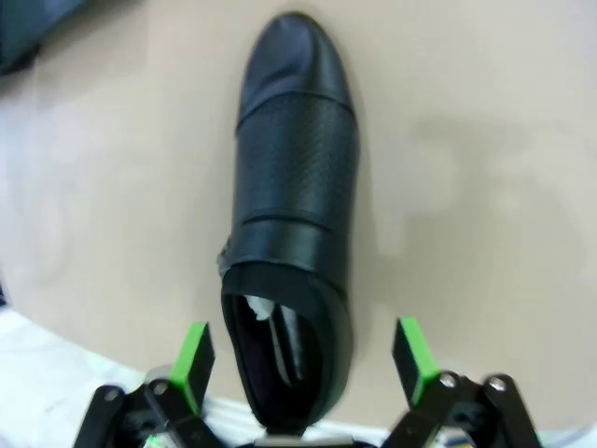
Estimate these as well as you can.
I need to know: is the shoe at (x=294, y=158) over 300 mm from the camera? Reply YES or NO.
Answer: NO
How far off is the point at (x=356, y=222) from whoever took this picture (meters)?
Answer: 0.245
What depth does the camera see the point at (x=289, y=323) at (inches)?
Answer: 7.7
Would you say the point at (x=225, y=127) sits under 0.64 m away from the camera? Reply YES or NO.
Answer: YES
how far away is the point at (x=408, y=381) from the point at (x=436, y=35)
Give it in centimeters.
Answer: 21.5
